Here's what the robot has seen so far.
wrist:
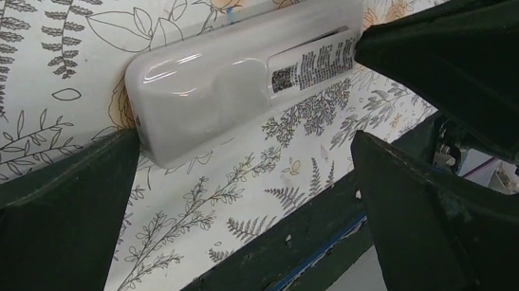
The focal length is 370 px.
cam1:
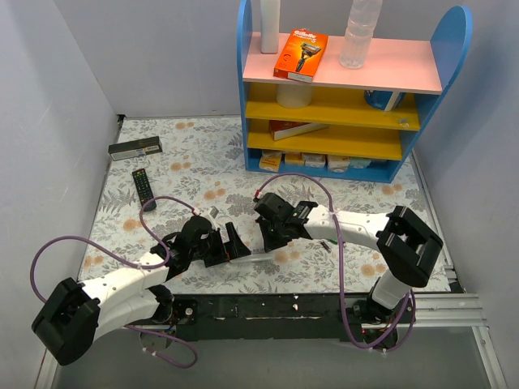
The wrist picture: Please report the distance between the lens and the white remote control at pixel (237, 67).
149 mm
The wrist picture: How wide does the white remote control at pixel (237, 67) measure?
42 mm
